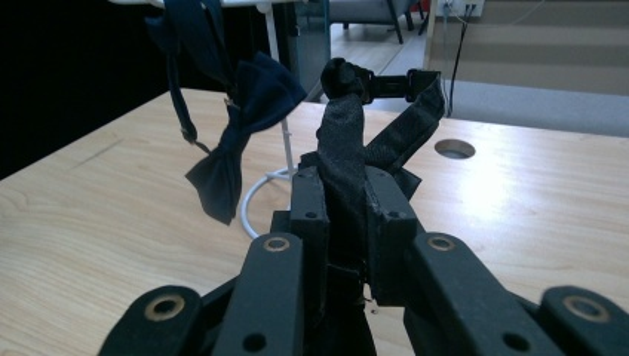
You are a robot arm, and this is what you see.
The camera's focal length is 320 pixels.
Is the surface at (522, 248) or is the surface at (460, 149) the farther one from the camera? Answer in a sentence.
The surface at (460, 149), it's more distant.
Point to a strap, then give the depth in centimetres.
(341, 156), 9.7 centimetres
